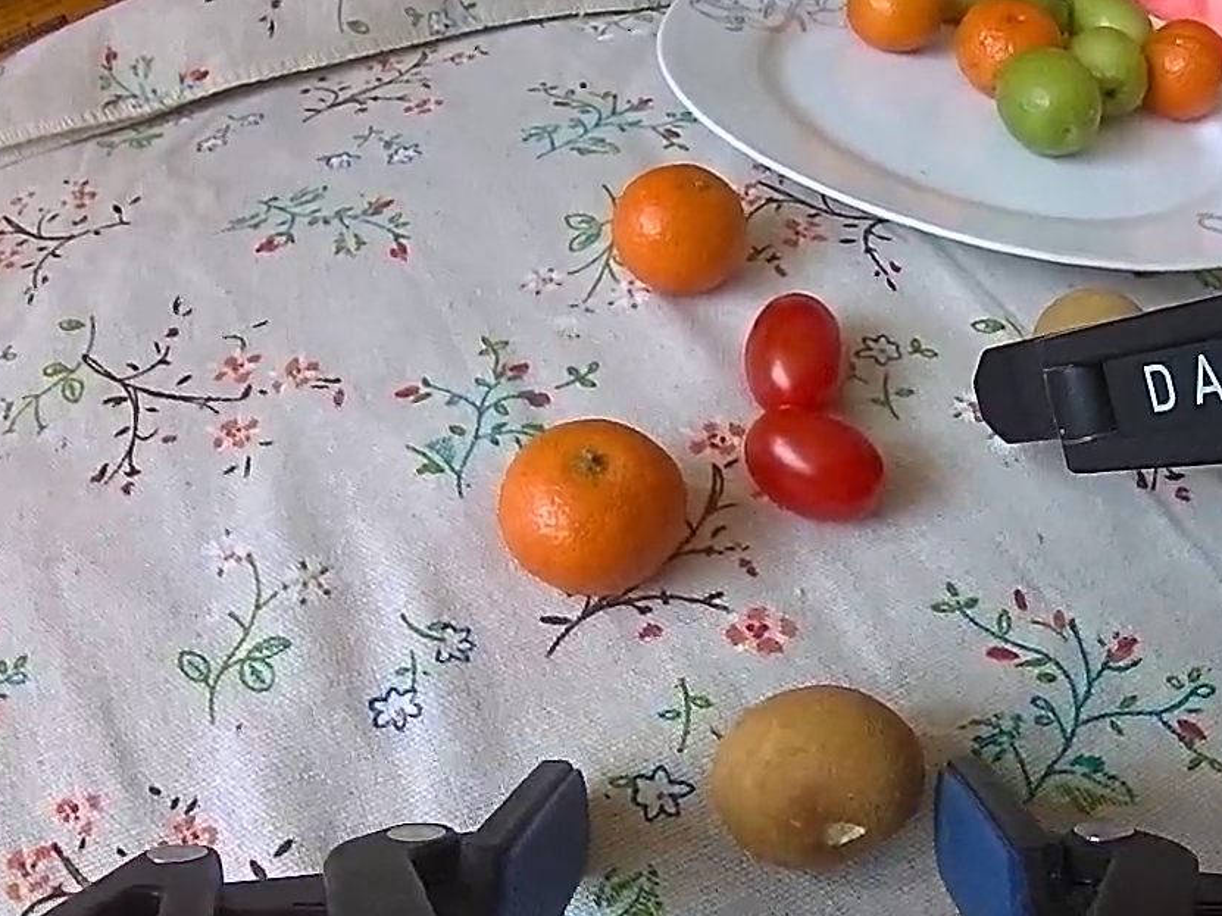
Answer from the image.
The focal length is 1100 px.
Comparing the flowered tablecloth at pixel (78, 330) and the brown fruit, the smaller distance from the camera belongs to the brown fruit.
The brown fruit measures three centimetres across.
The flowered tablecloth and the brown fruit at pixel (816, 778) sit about twenty-one centimetres from each other.
